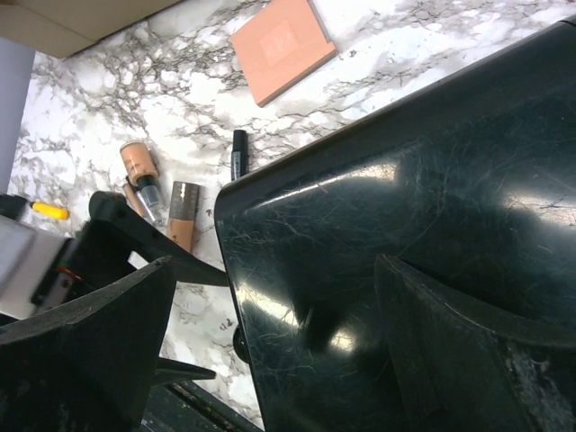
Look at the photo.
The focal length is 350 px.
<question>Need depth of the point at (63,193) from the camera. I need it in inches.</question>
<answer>23.5 in.</answer>
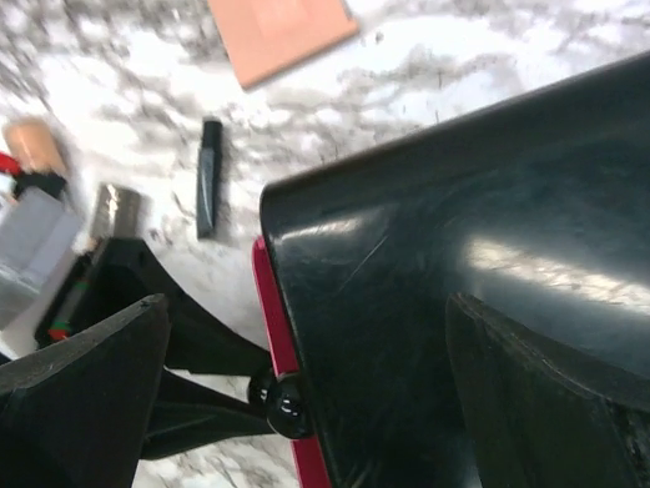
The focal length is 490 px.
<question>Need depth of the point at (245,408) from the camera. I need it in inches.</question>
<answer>10.2 in.</answer>
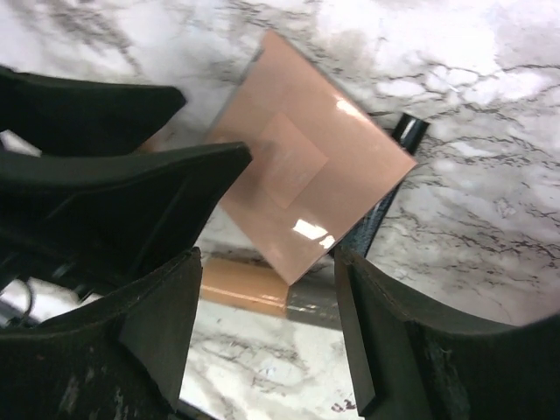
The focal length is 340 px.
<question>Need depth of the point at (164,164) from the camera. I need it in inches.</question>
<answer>5.3 in.</answer>
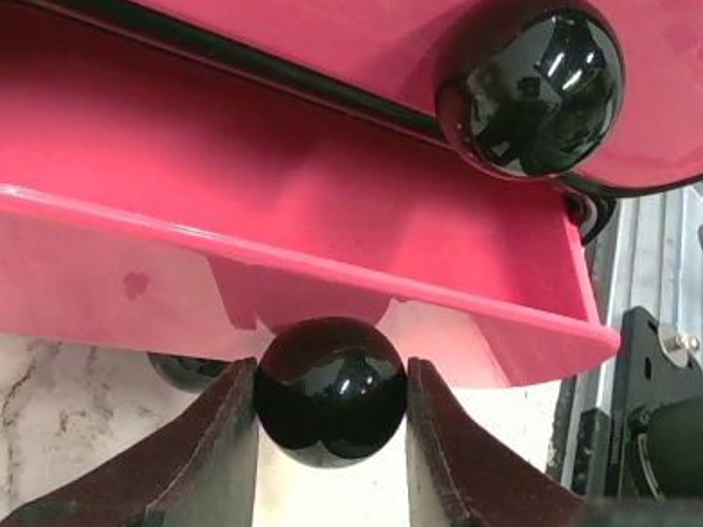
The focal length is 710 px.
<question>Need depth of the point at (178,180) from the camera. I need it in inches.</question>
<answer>6.1 in.</answer>
